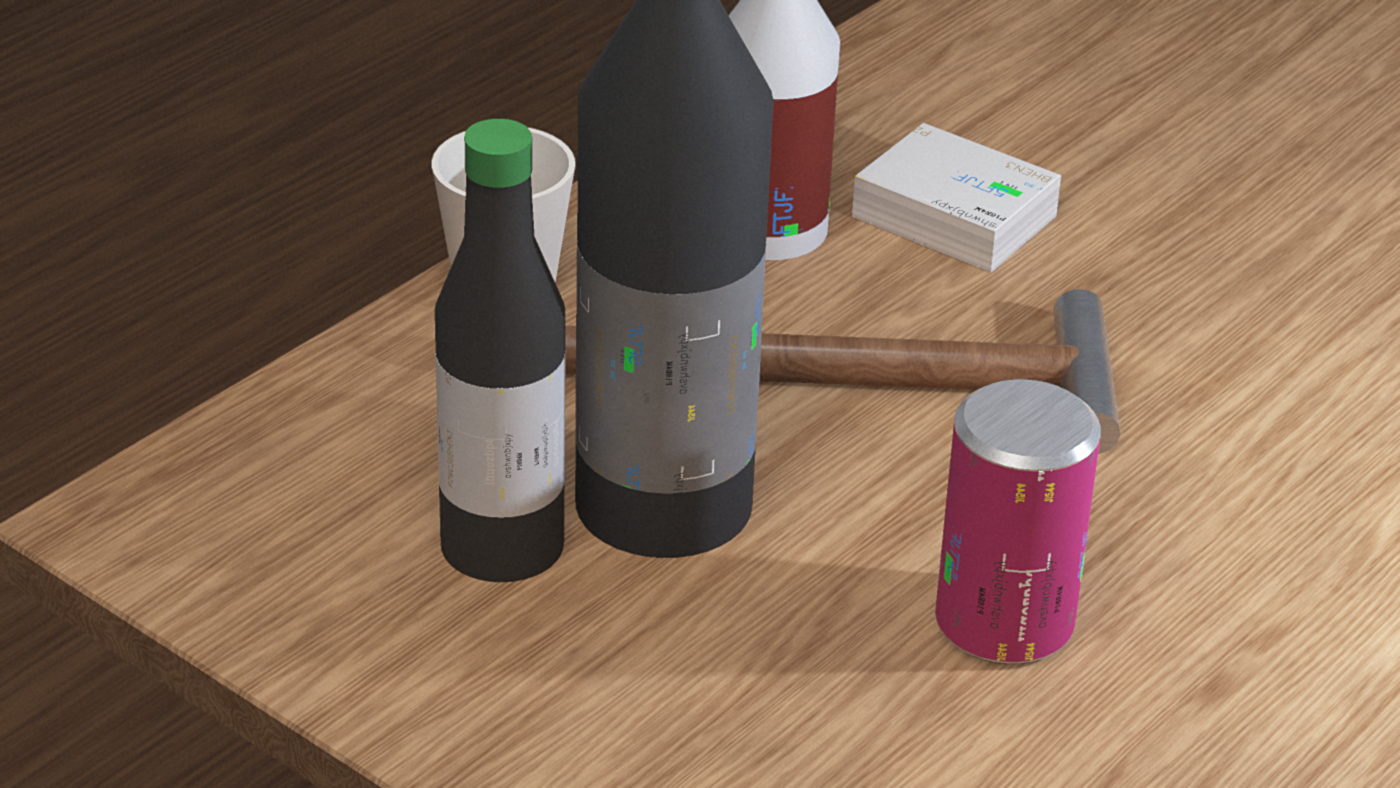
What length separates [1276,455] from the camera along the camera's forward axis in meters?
1.572

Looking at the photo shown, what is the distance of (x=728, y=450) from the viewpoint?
146.6 cm

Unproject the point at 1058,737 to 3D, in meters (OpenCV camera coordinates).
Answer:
(0.162, 0.156, 1.397)

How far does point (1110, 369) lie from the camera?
159.4cm

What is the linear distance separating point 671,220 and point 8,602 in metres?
1.209

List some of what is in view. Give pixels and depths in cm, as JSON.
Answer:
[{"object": "bottle", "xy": [500, 374], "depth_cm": 140.0}]

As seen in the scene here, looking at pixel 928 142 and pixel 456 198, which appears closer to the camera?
pixel 456 198

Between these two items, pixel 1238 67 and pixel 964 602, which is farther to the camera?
pixel 1238 67

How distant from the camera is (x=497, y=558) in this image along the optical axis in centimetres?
146.4

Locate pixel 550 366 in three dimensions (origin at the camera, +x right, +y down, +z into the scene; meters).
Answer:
(-0.068, -0.013, 1.411)

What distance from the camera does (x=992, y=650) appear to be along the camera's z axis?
1427mm

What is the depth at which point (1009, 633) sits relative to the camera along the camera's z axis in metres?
1.420

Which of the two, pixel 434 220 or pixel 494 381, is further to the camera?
pixel 434 220

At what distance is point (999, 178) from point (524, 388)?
16.45 inches

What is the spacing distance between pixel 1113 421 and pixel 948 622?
0.578 ft

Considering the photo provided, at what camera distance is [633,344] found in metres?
1.419

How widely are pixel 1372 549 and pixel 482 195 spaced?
48.1 cm

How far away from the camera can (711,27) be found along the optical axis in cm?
135.1
